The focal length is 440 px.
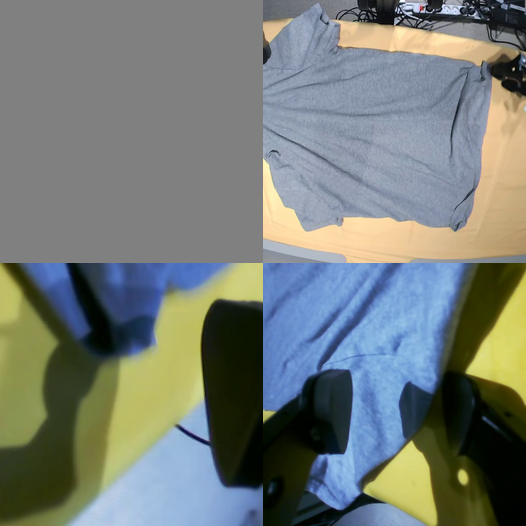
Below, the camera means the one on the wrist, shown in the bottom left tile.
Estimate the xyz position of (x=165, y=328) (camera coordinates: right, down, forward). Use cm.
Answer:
(1.3, -2.6, 17.2)

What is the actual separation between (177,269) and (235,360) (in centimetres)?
8.8

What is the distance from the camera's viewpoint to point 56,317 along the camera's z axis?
143 mm

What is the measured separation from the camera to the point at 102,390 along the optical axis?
0.524 feet

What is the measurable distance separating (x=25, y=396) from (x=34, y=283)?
0.037 m

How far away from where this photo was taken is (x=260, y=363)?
0.256 ft

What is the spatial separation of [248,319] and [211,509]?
174.7cm

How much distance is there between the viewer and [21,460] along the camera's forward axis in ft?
0.479

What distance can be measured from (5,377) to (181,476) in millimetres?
1520

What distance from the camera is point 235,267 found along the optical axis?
198mm

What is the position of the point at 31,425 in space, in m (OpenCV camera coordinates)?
(-0.034, 0.010, 0.145)

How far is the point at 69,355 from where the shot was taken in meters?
0.148

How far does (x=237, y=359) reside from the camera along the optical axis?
0.285 ft

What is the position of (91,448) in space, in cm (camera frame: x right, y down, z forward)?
(-1.5, 2.0, 16.3)

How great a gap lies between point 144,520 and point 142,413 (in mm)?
1428

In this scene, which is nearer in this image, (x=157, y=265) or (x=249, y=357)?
(x=249, y=357)

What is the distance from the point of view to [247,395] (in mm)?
83

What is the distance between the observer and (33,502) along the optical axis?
153 millimetres
